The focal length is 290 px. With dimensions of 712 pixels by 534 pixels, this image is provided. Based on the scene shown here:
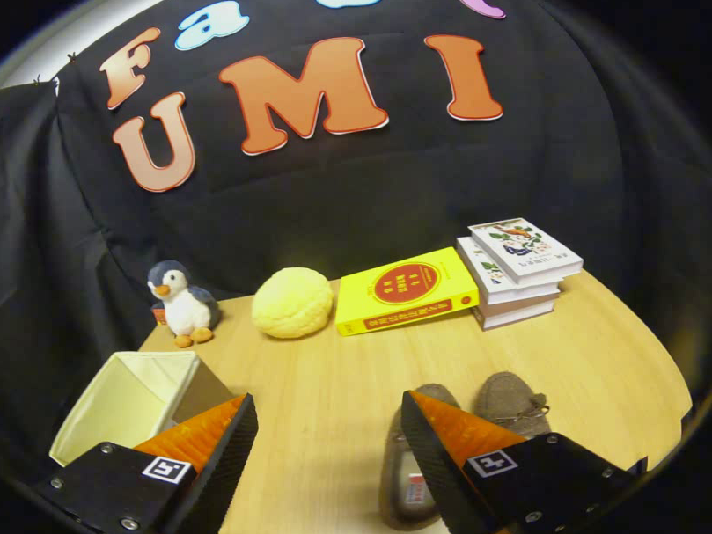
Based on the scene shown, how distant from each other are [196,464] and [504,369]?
43.2 cm

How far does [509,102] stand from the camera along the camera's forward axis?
54.0 centimetres

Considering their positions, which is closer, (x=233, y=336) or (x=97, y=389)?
(x=97, y=389)

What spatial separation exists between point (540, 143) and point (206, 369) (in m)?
0.919

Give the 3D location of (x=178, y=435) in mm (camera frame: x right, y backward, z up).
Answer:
(-71, -82, -79)

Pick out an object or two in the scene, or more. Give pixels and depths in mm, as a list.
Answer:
- cream storage box (135, 400): 317 mm
- shoes (505, 398): 261 mm
- wooden counter (320, 410): 376 mm

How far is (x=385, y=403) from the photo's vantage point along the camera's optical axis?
37.1 centimetres

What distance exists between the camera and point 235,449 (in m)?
0.089

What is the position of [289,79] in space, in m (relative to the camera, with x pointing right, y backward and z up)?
(-0.137, -0.523, 0.504)

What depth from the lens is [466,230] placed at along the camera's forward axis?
0.726 m

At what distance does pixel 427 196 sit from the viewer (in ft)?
2.254

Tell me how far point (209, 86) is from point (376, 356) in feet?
2.651

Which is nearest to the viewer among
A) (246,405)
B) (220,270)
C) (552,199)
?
(246,405)

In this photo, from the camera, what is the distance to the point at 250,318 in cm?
64.0

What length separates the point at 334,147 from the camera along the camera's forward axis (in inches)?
24.71

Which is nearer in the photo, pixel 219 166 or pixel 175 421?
pixel 175 421

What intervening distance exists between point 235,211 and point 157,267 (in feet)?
0.913

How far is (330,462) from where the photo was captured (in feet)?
0.945
